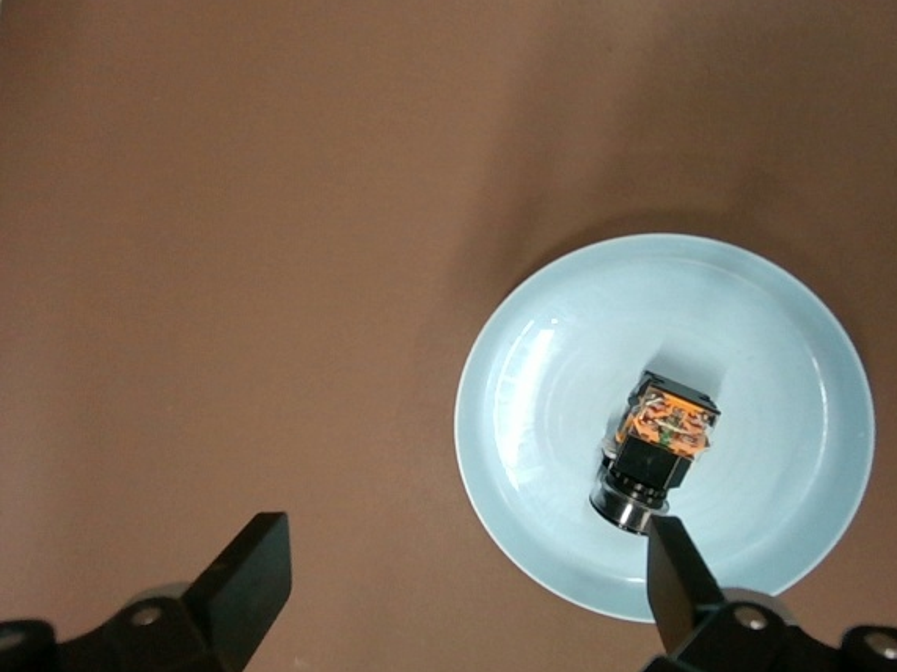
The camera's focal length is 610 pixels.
Is the light blue plate at <699, 311> within a radius of 8 centimetres around the gripper fingertips? Return JSON.
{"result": false}
